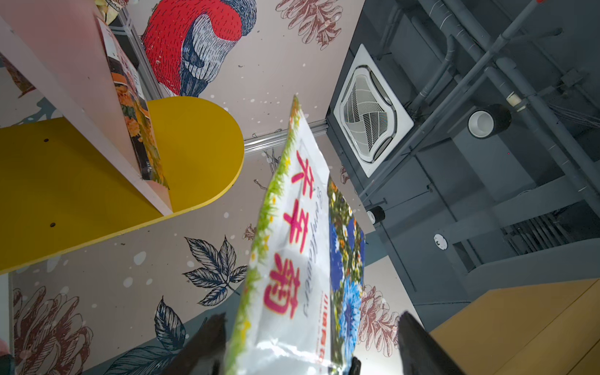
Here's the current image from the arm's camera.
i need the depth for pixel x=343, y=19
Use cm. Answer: Roughly 61.8 cm from the viewpoint.
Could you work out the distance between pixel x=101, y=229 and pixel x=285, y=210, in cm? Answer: I'd say 35.9 cm.
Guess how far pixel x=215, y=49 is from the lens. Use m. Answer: The depth is 0.570 m.
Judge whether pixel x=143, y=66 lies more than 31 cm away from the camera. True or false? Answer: true
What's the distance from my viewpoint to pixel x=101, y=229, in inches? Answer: Somewhere near 13.6 in.
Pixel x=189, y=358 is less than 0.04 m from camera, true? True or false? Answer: false
